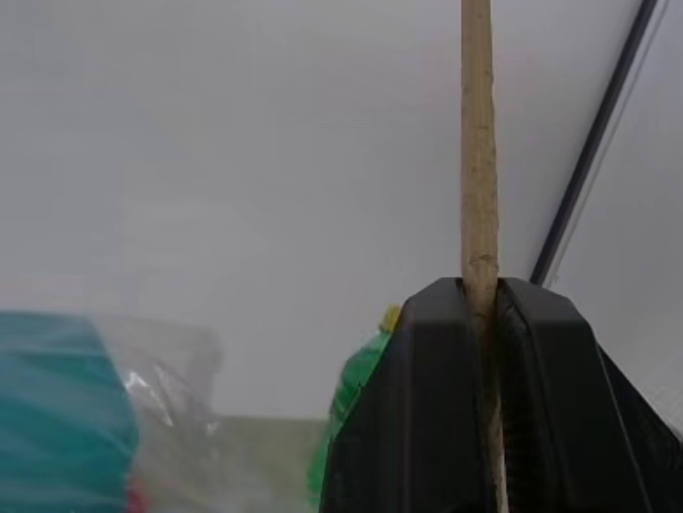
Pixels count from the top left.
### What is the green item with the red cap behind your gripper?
Its cap is yellow, not red.

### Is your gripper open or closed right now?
The gripper is closed, with its jaws nearly together.

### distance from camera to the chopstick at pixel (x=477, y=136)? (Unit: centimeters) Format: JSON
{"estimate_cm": 10.6}

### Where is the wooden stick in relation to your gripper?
The wooden stick is between the black jaws of the gripper.

